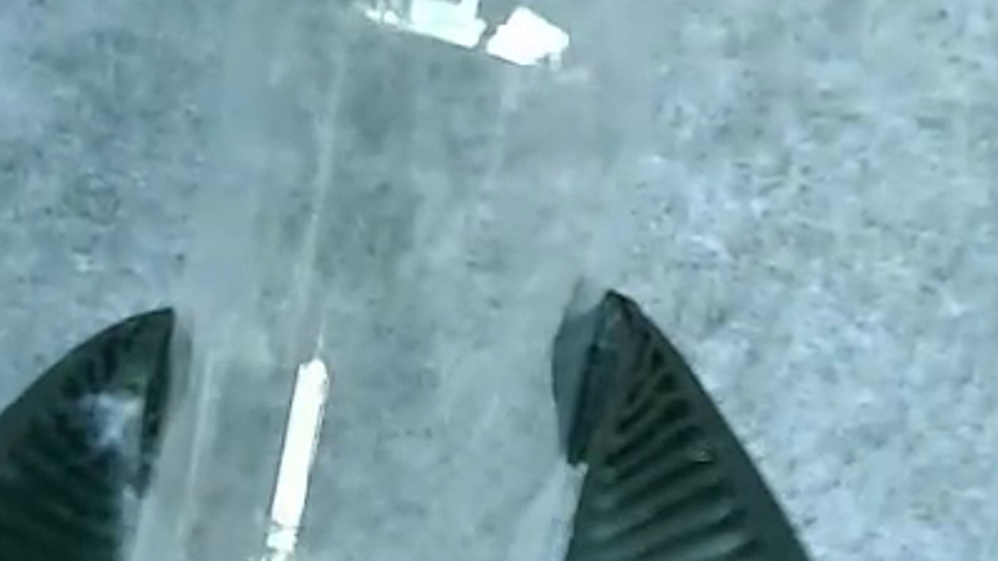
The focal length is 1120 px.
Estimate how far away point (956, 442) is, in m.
0.153
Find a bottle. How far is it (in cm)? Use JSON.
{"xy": [437, 63], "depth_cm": 12.6}
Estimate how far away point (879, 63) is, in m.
0.138
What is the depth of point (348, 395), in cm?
13.6
